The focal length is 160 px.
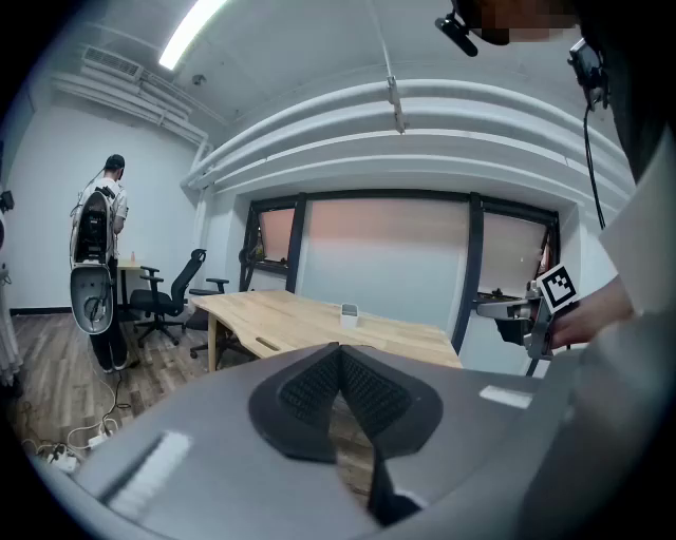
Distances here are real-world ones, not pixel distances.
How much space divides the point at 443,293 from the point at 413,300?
0.272m

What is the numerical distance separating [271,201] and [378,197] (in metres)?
1.379

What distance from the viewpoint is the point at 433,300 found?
50.44 inches

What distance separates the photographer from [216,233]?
6.577 feet

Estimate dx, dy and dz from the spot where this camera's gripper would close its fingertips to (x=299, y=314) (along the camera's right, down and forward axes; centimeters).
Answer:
(-22.8, 22.2, 78.5)

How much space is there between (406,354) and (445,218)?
1246 millimetres

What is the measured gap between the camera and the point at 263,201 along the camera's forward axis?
2010 mm

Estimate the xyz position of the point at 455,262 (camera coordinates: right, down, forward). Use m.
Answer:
(1.041, -0.052, 1.207)

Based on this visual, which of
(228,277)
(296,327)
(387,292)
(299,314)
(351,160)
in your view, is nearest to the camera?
(296,327)

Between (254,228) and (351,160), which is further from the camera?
(254,228)

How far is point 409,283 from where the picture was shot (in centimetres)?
136.5

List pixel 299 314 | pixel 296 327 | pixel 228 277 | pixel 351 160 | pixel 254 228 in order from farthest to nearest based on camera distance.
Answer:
pixel 254 228 → pixel 228 277 → pixel 351 160 → pixel 299 314 → pixel 296 327

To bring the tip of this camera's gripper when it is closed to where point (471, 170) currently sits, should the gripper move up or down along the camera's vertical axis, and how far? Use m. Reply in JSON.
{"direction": "up", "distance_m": 0.770}

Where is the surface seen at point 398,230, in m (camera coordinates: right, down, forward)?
(0.572, -0.350, 1.400)

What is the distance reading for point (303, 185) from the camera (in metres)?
1.513

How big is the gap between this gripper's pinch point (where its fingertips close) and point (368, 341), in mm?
643

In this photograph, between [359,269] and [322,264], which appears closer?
[359,269]

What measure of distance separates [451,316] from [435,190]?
1150mm

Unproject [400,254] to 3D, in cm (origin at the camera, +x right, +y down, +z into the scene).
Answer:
(58.4, -12.2, 139.4)

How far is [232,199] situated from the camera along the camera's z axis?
73.30 inches

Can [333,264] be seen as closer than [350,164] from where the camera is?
No

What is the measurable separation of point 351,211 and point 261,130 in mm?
1099

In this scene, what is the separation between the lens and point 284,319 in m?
0.796

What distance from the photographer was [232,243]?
194.9cm

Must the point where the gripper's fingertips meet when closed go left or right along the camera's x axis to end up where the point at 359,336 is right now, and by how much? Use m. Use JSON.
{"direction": "right", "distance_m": 0.098}

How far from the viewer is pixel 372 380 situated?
0.227 ft

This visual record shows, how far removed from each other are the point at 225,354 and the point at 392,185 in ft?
8.101
